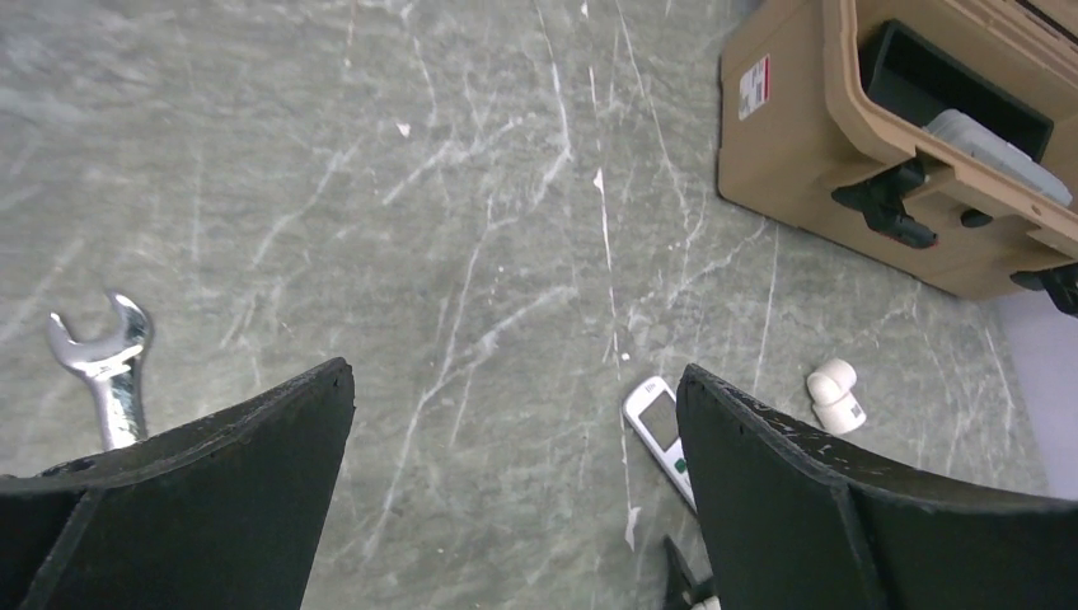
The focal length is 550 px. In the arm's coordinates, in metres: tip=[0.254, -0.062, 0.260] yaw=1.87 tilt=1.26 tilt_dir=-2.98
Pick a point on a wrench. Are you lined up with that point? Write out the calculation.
Wrench: pixel (102, 361)
Going straight down, the gripper lands at: (376, 449)
Gap right in the image ≈ -0.160 m
Gap up in the image ≈ 0.040 m
Image right, in the arm's axes = (cos(yaw), sin(yaw)) = (cos(1.87), sin(1.87)) = (-0.295, 0.956)
Image up, in the arm's axes = (-sin(yaw), cos(yaw)) = (-0.956, -0.295)
Move = gap right × image right + gap up × image up = -0.160 × (-0.295, 0.956) + 0.040 × (-0.956, -0.295) = (0.009, -0.165) m
Goal = tip + move = (0.254, -0.062) + (0.009, -0.165) = (0.263, -0.227) m
Length of the move = √(0.009² + (-0.165)²) = 0.165 m
Lined up (within 0.02 m)? 0.165 ≥ 0.02, so no
